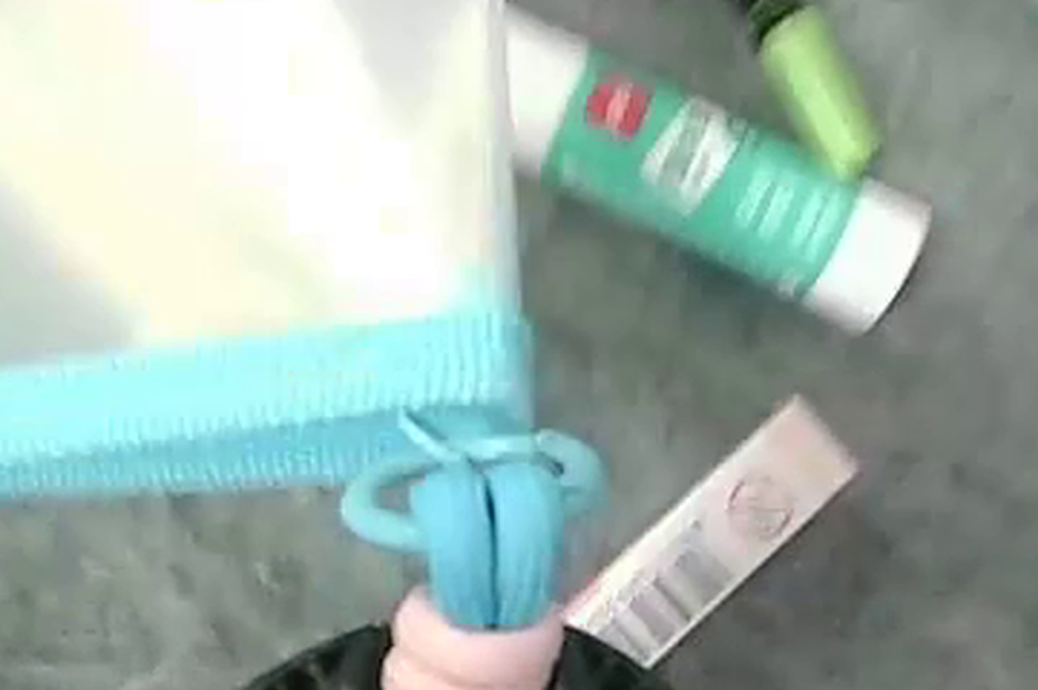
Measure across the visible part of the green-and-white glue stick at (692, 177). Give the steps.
Real size ≈ 2.2 cm
Opposite edges: (666, 233), (723, 114)
Size in the image = √((723 - 666)² + (233 - 114)²) = 132 px
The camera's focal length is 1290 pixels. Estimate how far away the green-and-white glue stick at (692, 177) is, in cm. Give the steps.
Depth = focal length · real size / size in the image = 1290 · 2.2 / 132 = 21.5 cm
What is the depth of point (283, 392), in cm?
13.2
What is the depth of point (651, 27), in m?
0.229
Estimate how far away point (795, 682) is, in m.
0.222
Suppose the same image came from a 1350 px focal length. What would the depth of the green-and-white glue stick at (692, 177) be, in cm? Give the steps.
Depth = focal length · real size / size in the image = 1350 · 2.2 / 132 = 22.5 cm
